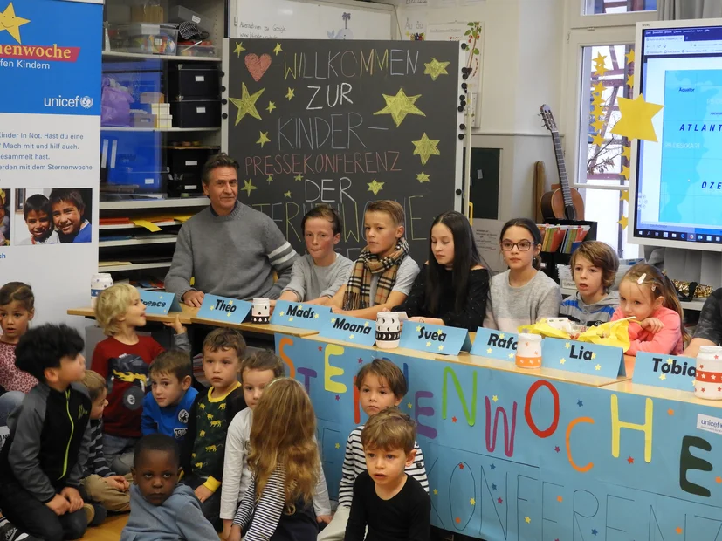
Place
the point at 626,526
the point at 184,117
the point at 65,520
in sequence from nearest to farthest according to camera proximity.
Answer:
the point at 626,526 → the point at 65,520 → the point at 184,117

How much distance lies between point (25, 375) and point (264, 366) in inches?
44.6

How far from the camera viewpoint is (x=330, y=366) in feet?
10.7

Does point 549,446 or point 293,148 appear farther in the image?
point 293,148

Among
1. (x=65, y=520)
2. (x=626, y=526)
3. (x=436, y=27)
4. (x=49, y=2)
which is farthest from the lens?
(x=436, y=27)

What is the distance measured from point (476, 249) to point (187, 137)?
2.60m

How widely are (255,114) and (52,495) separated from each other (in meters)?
2.75

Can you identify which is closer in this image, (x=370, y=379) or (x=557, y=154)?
(x=370, y=379)

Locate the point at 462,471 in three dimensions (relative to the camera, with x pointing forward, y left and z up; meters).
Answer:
(2.94, -0.31, -0.62)

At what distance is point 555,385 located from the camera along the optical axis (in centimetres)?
269

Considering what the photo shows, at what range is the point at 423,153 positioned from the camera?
5184 mm

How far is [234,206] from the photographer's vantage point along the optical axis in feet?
14.8

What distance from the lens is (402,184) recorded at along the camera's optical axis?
17.1ft

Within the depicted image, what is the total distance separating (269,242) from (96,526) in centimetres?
167

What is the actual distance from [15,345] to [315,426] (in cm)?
138

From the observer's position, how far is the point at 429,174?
5188 millimetres

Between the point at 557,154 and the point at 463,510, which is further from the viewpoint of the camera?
the point at 557,154

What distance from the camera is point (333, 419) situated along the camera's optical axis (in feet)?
10.7

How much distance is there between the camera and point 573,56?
21.0 ft

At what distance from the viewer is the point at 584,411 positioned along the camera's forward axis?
2631 mm

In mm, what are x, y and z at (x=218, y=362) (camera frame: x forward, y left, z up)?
(3246, 487, -315)

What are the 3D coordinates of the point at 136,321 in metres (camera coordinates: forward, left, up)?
(3.70, 0.88, -0.20)

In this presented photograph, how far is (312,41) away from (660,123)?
6.28 feet
